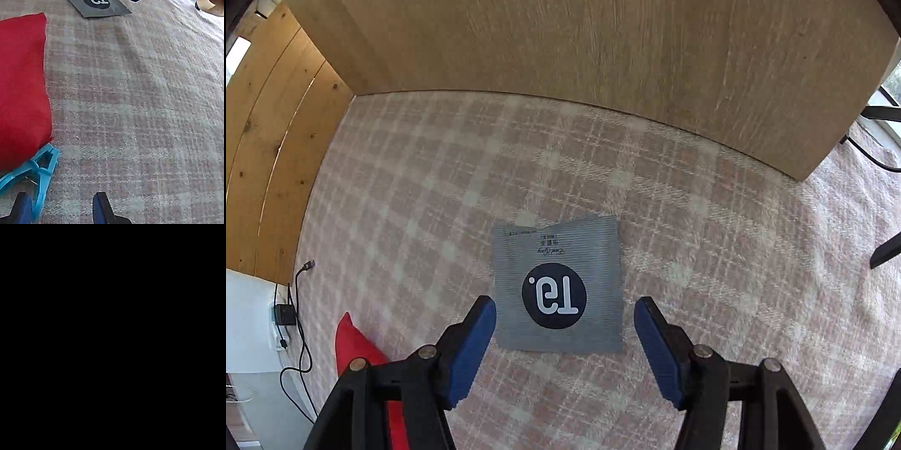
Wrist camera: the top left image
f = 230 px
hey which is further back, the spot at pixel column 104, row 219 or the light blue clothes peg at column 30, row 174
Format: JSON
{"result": "light blue clothes peg at column 30, row 174"}
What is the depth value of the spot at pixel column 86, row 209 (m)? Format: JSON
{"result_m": 0.138}
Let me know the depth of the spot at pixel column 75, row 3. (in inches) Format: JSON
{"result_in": 10.0}
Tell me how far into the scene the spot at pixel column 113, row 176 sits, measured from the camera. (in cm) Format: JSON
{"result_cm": 15.8}
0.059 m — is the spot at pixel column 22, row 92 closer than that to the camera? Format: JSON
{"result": false}
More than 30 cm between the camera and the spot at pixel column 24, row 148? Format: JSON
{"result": false}
